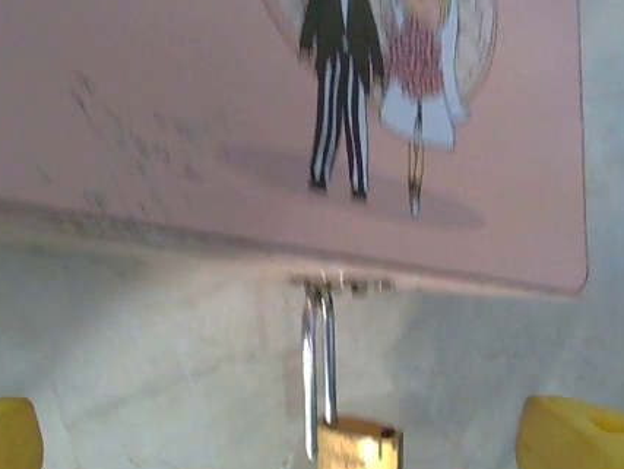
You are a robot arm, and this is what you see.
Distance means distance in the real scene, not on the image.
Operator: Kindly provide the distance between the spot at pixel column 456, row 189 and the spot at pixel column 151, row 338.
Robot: 11.6 cm
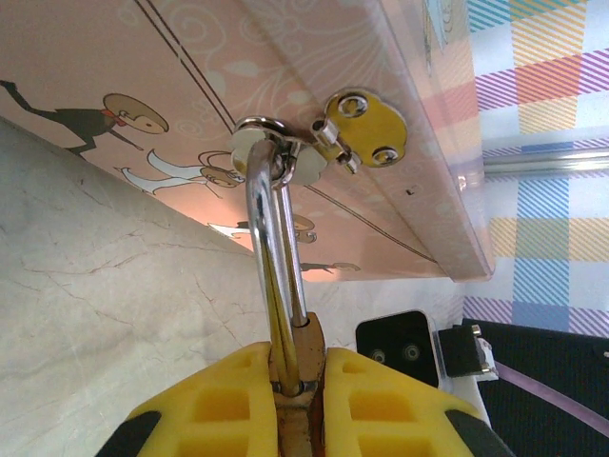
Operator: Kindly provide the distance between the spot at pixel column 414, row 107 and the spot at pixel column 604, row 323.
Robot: 76.2 cm
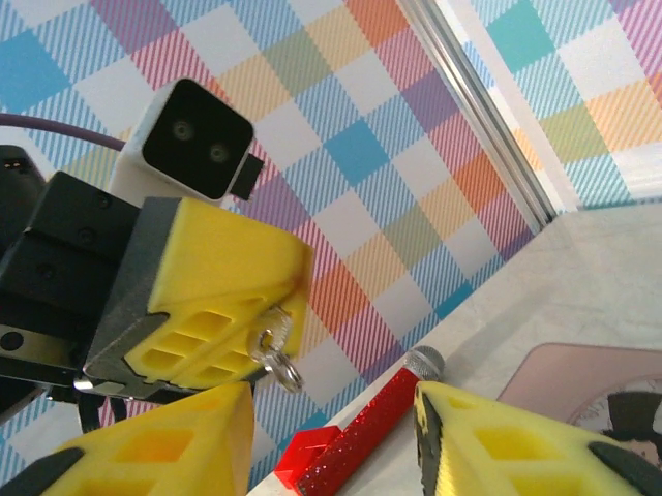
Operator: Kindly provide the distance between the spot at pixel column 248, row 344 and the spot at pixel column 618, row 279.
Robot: 51.0 cm
